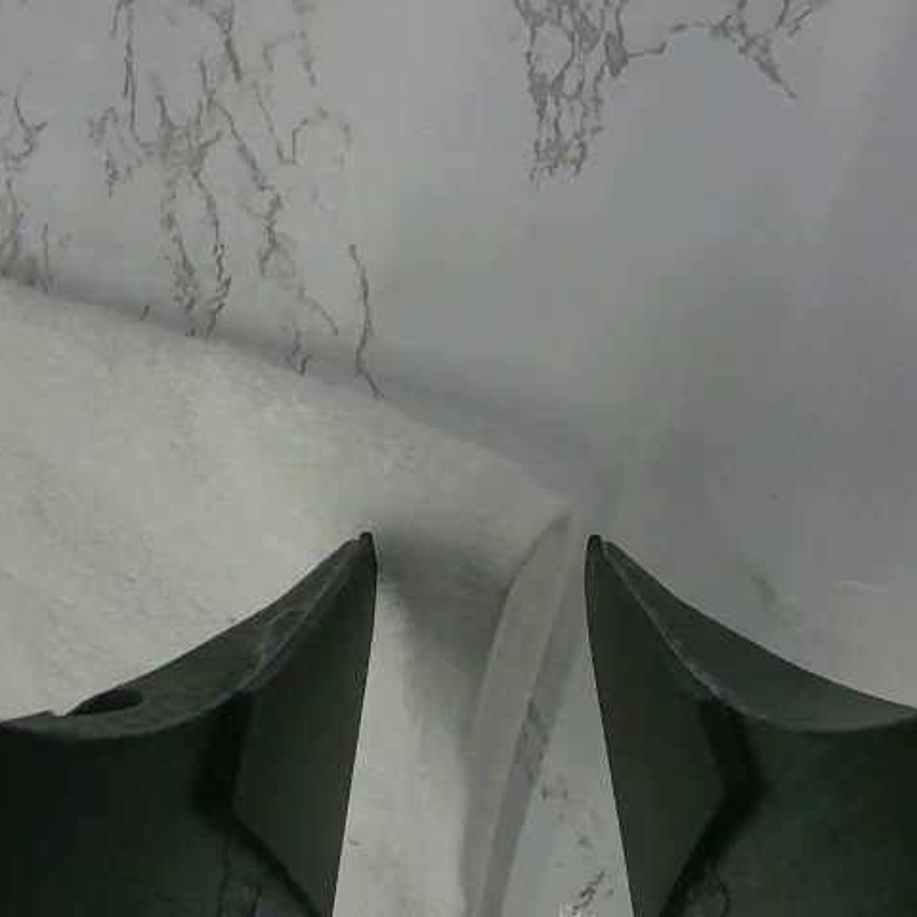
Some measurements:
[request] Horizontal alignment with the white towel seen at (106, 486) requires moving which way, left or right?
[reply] Left.
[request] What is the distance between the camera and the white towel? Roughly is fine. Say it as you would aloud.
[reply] Eighteen centimetres.
